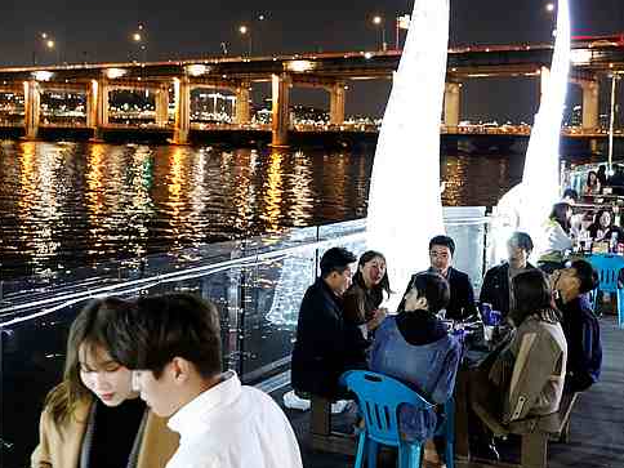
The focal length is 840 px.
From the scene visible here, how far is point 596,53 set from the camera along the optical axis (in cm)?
7128

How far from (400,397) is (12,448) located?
2.75 meters

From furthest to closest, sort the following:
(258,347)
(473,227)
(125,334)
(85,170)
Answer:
(85,170)
(473,227)
(258,347)
(125,334)

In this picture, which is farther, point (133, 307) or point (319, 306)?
point (319, 306)

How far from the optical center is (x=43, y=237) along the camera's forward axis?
116 ft

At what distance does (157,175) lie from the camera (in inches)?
2673

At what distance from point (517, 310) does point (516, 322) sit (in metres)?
0.12

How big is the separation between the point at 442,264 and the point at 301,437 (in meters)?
2.35

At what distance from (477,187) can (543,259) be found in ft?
183

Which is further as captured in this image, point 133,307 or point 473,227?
point 473,227

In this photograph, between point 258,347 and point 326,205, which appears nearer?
point 258,347

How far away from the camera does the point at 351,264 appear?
643 centimetres

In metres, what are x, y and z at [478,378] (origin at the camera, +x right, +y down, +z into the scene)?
(1.19, 1.02, 6.04)

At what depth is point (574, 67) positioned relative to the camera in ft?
253

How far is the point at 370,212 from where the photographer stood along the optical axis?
9764 millimetres

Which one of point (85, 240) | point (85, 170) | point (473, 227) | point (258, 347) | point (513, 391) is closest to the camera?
point (513, 391)

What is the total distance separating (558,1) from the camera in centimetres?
1705

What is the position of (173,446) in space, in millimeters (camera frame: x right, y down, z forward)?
(-400, 611, 2449)

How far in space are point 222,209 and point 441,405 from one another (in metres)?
40.8

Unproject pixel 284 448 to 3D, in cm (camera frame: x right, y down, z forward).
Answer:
(-7, 54, 216)

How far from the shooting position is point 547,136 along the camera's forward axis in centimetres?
1576

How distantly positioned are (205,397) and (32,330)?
4.96 m

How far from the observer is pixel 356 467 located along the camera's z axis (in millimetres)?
5823
